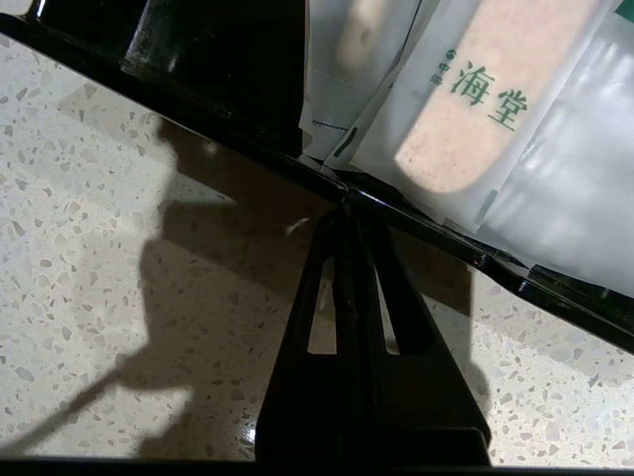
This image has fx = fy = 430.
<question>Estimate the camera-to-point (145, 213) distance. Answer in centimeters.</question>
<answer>14.8 cm.</answer>
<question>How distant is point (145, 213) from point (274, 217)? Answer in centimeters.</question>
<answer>4.4 cm.</answer>
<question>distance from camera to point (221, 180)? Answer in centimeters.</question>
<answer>14.6 cm.</answer>
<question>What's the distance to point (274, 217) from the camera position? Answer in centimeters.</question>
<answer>14.8 cm.</answer>
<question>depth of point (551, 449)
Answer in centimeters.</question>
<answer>15.9 cm.</answer>
